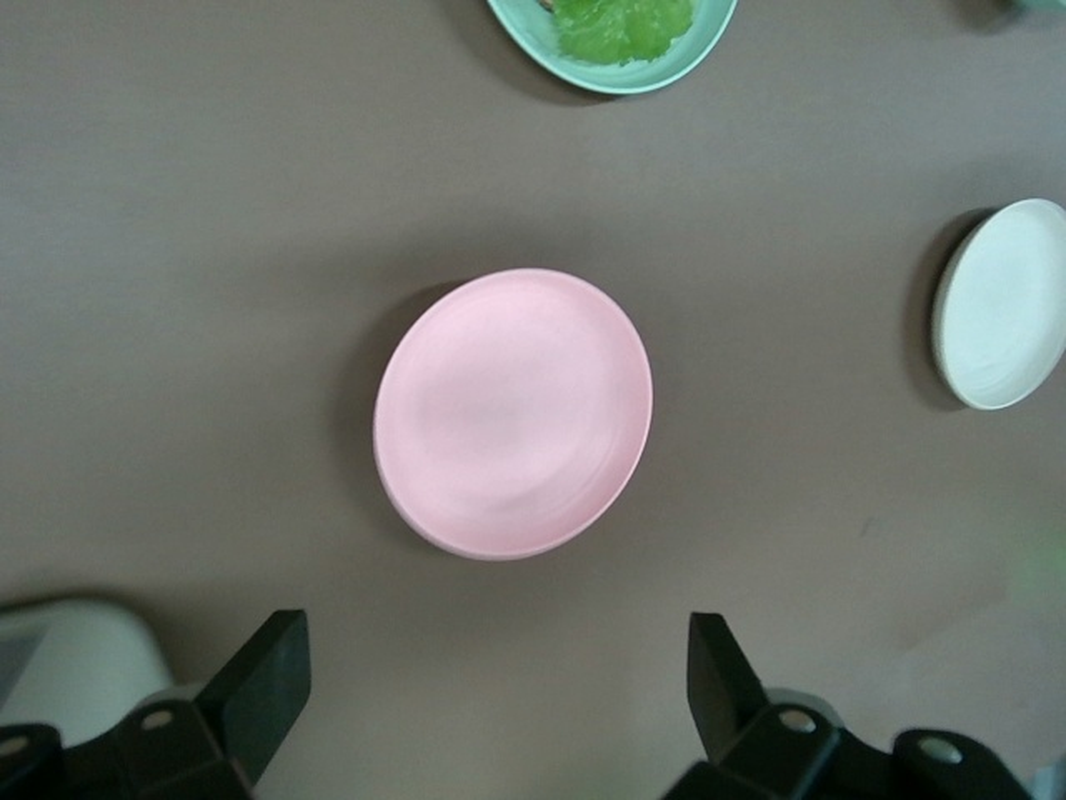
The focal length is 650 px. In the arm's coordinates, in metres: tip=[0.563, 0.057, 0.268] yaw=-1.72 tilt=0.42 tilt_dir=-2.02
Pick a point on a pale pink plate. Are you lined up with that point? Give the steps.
Pale pink plate: at (512, 415)
Where the gripper would land: (350, 424)
Gap right in the picture ~ 0.109 m
Gap up in the picture ~ -0.005 m
Picture right, in the arm's axes = (cos(yaw), sin(yaw)) = (cos(-1.72), sin(-1.72)) = (-0.149, -0.989)
Picture up, in the arm's axes = (-sin(yaw), cos(yaw)) = (0.989, -0.149)
Move = gap right * picture right + gap up * picture up = 0.109 * (-0.149, -0.989) + (-0.005) * (0.989, -0.149) = (-0.021, -0.107) m
New position = tip + move = (0.563, 0.057) + (-0.021, -0.107) = (0.542, -0.050) m
Distance to move = sqrt((-0.021)**2 + (-0.107)**2) = 0.109 m
Lined up (within 0.02 m)? 0.109 >= 0.02, so no
